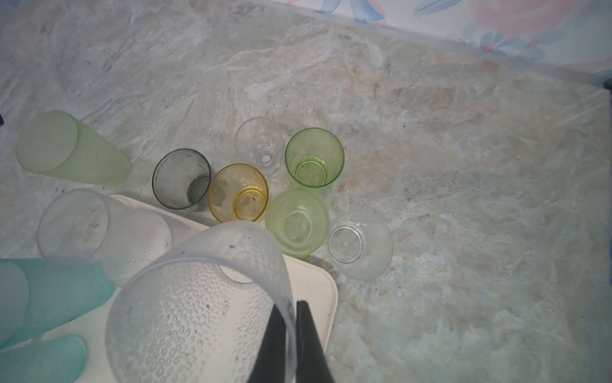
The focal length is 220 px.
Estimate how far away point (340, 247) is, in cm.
31.7
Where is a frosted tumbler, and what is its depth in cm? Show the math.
Pixel: (60, 149)
Endpoints: (67, 179), (80, 121)
Size in the image = sqrt((80 - 67)**2 + (179 - 121)**2) = 59 px
Real size ~ 7.0 cm
Depth = focal length * real size / size in the image = 220 * 7.0 / 59 = 26.1 cm
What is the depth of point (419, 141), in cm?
34.9
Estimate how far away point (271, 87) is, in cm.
38.2
